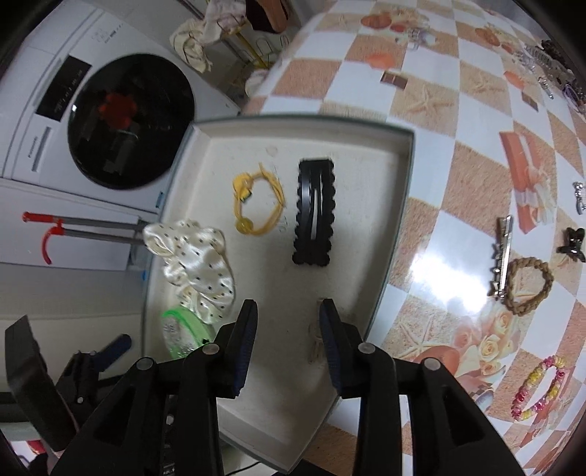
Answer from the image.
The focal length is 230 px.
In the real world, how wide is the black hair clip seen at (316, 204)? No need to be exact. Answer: 3 cm
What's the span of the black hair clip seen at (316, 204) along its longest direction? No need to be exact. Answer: 8 cm
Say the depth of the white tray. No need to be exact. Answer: 17 cm
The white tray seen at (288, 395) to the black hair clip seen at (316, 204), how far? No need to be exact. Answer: 16 cm
